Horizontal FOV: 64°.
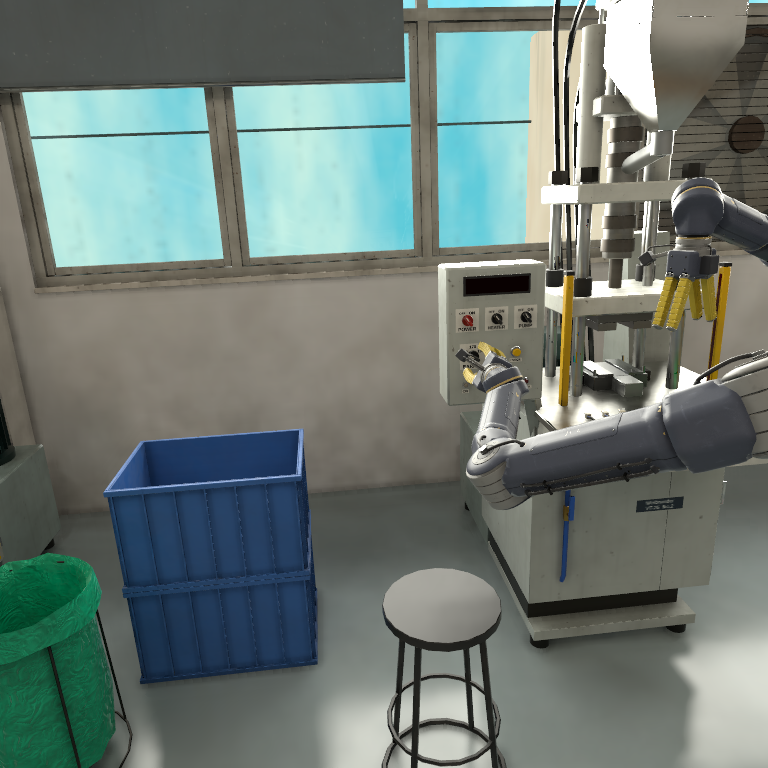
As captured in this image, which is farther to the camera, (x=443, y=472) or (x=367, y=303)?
(x=443, y=472)

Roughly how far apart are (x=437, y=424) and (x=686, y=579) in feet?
4.968

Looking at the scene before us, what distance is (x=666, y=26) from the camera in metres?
1.442

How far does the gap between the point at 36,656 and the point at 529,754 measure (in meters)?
1.360

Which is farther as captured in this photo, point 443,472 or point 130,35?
point 443,472

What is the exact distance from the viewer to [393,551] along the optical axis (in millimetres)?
2778

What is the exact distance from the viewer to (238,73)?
269.1cm

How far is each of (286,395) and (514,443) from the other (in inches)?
89.67

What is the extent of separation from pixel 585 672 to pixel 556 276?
52.01 inches

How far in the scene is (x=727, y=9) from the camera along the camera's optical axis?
4.742 ft

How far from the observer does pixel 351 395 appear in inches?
127.02

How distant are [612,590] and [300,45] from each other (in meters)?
2.546

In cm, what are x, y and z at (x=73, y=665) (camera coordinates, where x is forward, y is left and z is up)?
(161.7, 82.3, -74.6)

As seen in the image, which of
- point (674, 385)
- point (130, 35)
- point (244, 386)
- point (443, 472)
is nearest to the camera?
point (674, 385)

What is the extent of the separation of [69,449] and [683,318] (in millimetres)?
2894

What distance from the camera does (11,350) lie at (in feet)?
9.640

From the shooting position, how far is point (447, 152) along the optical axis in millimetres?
3785

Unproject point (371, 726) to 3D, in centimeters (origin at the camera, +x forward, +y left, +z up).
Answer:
(186.3, 3.8, -104.6)

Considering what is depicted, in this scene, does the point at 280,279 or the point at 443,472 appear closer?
the point at 280,279

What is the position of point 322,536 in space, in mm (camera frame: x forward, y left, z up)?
(2928, 295, -732)

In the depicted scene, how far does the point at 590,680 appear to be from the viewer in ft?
6.565

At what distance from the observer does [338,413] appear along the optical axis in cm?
324.7

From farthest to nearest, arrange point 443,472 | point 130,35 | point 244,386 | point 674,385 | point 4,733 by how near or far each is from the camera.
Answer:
point 443,472
point 244,386
point 130,35
point 674,385
point 4,733
